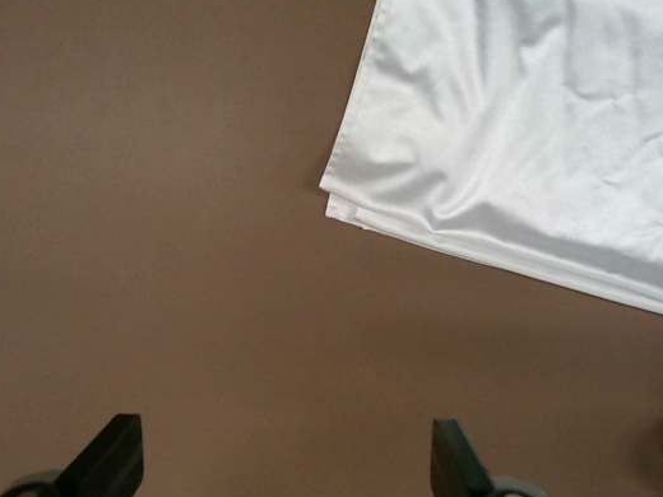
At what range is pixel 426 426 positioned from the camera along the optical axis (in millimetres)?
601

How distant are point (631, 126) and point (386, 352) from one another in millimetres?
377

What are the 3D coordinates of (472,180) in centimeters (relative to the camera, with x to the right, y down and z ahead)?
(15.8, -7.7, 56.2)

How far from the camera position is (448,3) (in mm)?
539

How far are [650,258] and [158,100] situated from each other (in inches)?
23.25

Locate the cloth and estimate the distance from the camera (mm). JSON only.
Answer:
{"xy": [569, 110], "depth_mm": 557}

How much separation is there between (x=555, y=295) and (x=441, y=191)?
7.23 inches

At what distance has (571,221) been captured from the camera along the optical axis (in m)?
0.57

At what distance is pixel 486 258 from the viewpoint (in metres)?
0.57

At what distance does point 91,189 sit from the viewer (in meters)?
0.56

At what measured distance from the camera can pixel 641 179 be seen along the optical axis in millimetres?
567

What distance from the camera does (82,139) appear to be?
55.5 centimetres

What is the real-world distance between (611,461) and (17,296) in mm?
751

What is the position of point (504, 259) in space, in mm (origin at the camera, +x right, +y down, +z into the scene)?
(198, 13, 571)

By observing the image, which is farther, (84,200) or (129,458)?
(84,200)

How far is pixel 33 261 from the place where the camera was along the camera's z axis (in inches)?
22.47

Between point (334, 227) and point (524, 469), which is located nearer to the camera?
point (334, 227)

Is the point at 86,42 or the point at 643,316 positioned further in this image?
the point at 643,316
